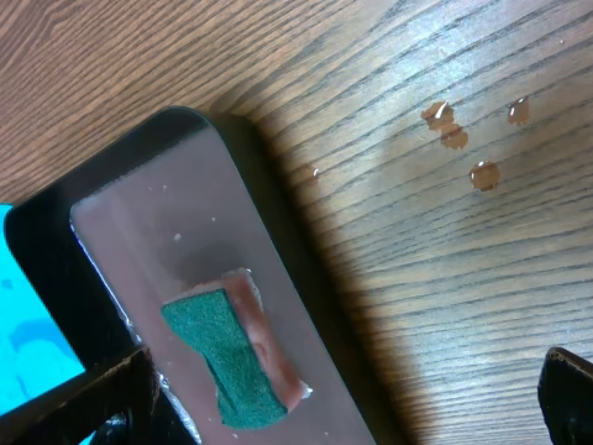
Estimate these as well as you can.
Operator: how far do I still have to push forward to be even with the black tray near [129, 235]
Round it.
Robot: 17 centimeters
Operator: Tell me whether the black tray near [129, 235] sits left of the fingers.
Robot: yes
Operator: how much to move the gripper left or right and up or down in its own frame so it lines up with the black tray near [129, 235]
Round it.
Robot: 15 centimeters left and 5 centimeters down
